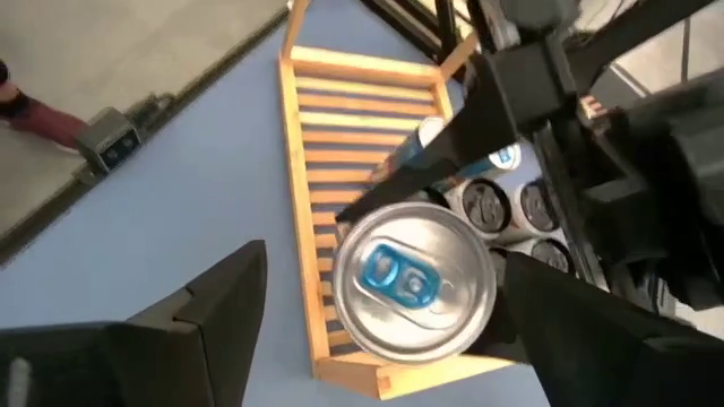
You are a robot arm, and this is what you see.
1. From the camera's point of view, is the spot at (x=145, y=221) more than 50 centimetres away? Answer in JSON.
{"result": false}
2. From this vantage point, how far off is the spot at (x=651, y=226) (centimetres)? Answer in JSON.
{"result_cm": 12.0}
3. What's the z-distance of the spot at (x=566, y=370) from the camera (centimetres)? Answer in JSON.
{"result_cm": 8.2}
